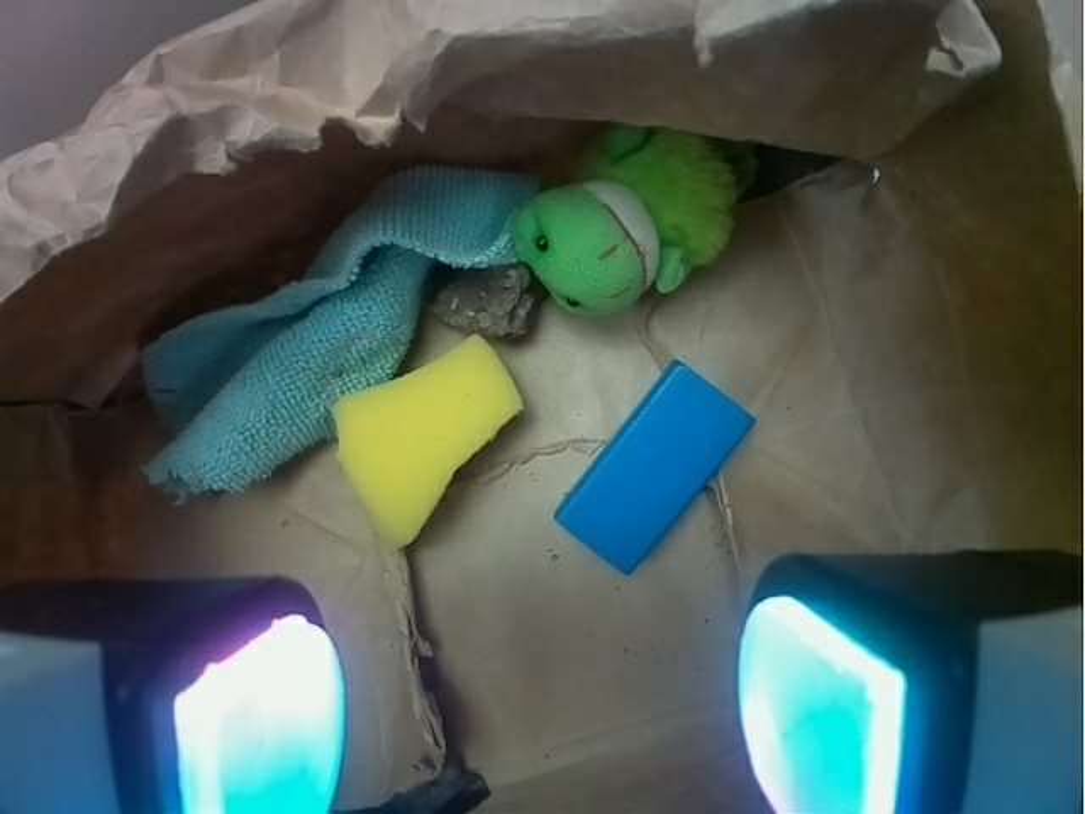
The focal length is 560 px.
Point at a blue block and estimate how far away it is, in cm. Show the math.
Location: (656, 467)
Edge pixels: (591, 548), (718, 389)
Apparent size = sqrt((718 - 591)^2 + (548 - 389)^2) = 203 px
True size ≈ 6.2 cm
Depth = focal length * true size / apparent size = 560 * 6.2 / 203 = 17.1 cm
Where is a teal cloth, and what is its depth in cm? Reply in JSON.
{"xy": [307, 363], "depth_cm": 16.1}
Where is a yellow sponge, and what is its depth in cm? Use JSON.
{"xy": [421, 429], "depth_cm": 16.0}
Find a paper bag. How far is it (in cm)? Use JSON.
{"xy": [882, 375], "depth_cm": 18.2}
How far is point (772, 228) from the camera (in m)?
0.187
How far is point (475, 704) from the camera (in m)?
0.180
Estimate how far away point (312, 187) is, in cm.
15.1
